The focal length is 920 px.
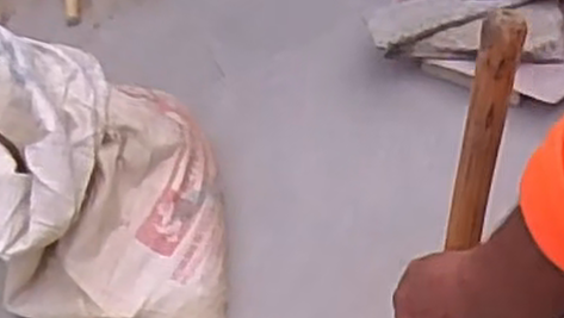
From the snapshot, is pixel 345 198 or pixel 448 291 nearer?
pixel 448 291

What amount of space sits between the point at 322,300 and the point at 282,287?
0.070m

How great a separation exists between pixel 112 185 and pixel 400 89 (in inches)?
20.40

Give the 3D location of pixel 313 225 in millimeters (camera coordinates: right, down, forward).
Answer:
(53, 111, 1538)

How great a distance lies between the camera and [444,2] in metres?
1.688

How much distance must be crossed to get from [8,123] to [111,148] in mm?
160

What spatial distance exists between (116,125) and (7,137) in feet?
0.541

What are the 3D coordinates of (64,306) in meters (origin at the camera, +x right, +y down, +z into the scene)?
(-0.352, 0.242, 1.576)

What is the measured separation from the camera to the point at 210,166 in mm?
1573

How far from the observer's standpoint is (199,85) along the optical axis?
7.248 ft

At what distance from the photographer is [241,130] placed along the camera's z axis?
5.221 ft

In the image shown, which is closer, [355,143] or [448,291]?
[448,291]

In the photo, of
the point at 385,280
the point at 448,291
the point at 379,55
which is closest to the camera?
the point at 448,291

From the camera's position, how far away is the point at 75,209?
57.50 inches

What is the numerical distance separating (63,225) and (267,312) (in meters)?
0.344

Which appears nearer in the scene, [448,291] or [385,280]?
[448,291]

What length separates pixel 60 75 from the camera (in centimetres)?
152.4

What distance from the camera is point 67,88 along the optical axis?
1.520 meters

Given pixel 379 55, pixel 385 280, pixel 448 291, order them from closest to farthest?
pixel 448 291, pixel 385 280, pixel 379 55

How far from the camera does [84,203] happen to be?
1.537 meters

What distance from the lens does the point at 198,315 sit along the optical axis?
4.933 ft

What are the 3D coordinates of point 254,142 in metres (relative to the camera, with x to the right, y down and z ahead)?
(-0.045, -0.029, 1.579)

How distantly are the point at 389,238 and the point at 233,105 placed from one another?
0.368m
